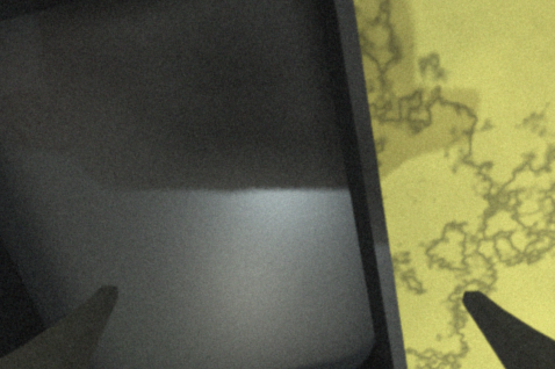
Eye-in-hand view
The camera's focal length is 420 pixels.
What's the distance from the claw tips to the tray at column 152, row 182? Give it in centimeters. Answer: ~7.5 centimeters.
How far should I advance the hand so its fingertips are level with the spot at column 257, row 175? Give it in centimeters. Answer: ~5.8 centimeters.
Is the gripper lined up with the spot at column 174, row 239 to within 2 centimeters? Answer: No.
How far should the end effector advance along its axis to be level with the spot at column 174, row 239? Give it in centimeters. Answer: ~5.6 centimeters.
If I want the fingers aimed exactly at the spot at column 257, row 175, how do I shift them without going forward? Give it in centimeters. Answer: Left: 0.9 centimeters, then up: 1.2 centimeters.
